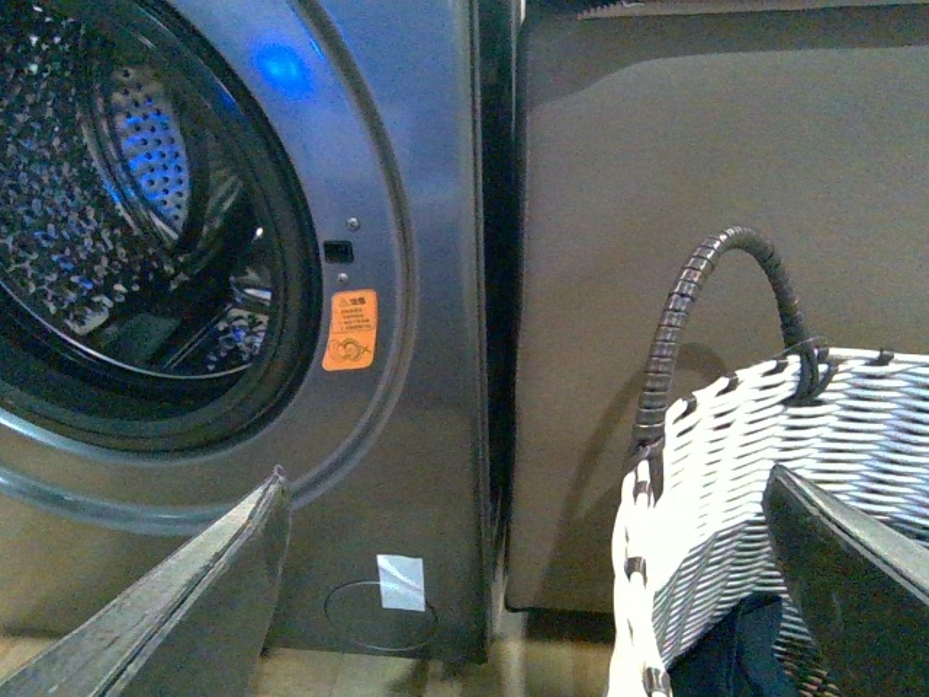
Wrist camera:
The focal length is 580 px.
Tell me whether the hand should shift up or down, as the wrist camera sees it, to point at the dark navy clothes seen at 733,655. down
The white woven basket seen at 755,481 within 55 centimetres of the fingers' ends? Answer yes or no. yes
How far is the dark arched handle seen at 678,310 from where the fingertips are? (in cm) 16.5 centimetres
Approach-axis distance from fingertips to the dark navy clothes seen at 733,655, please. (in cm) 17.4 centimetres
